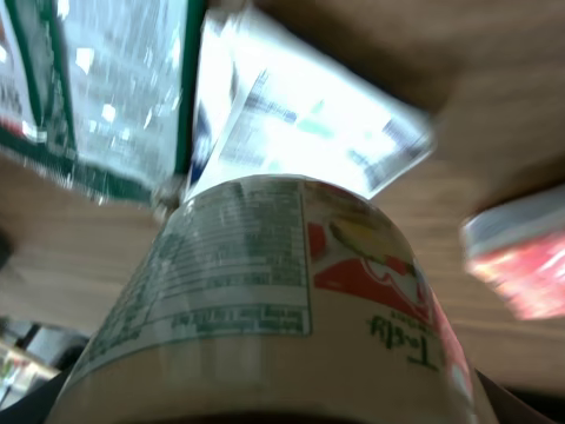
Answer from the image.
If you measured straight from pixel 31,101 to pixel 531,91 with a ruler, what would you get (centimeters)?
20.5 centimeters.
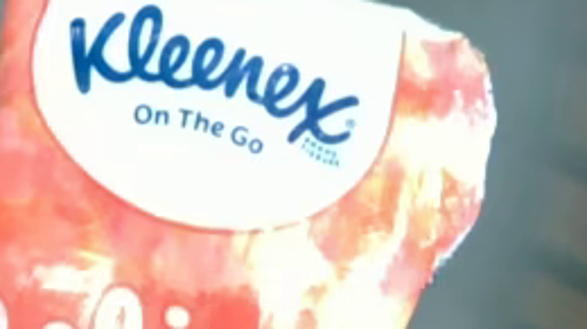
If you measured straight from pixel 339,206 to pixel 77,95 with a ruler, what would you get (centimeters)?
2.9 centimeters.
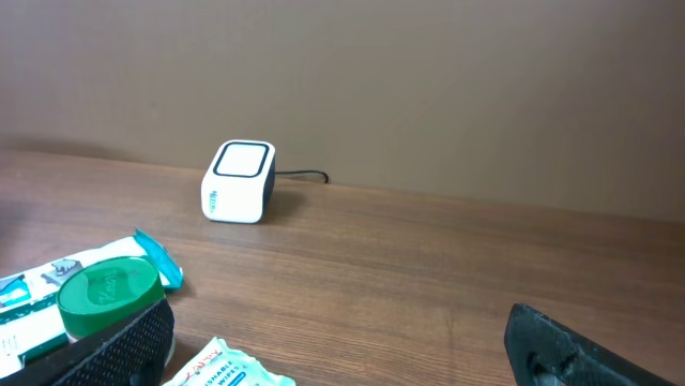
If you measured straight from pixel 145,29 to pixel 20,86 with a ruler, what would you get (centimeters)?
31.5 centimeters.
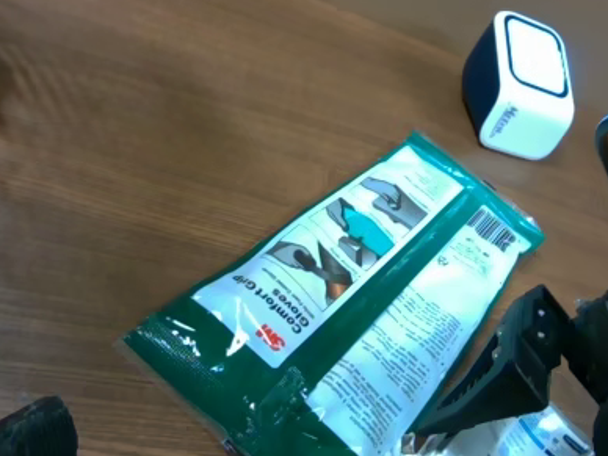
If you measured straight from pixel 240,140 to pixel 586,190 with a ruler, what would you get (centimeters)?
36.4 centimeters.
